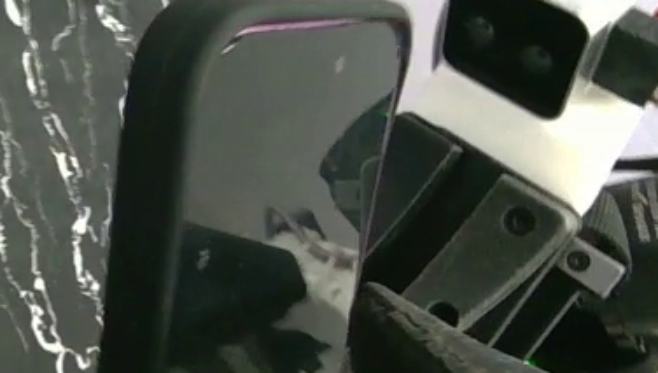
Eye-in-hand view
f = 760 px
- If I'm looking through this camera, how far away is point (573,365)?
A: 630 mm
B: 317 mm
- B
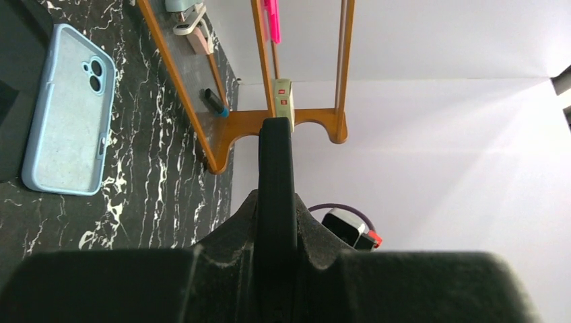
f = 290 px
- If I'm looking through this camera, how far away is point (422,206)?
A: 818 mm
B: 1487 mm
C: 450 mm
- A
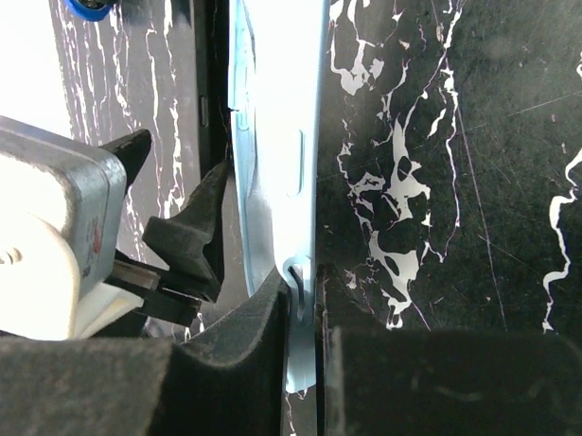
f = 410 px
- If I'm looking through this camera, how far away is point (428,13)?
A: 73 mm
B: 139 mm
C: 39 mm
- B
